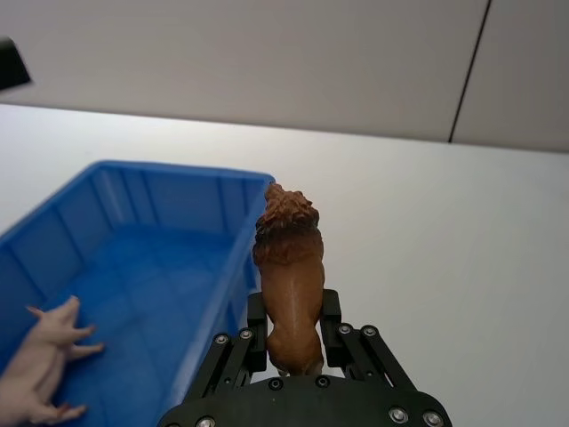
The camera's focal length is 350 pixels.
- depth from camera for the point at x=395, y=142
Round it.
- 50 cm.
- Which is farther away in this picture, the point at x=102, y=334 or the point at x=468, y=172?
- The point at x=468, y=172.
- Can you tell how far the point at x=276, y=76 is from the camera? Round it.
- 51 cm.
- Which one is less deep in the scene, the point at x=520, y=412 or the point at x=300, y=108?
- The point at x=520, y=412.
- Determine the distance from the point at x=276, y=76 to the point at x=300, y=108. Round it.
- 6 cm.
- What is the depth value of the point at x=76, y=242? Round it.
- 31 cm.
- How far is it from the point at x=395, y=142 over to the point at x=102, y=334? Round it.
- 43 cm.
